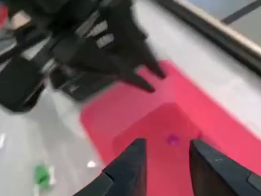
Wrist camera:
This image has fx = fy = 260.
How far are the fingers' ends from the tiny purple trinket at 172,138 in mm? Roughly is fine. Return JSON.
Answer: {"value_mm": 210}
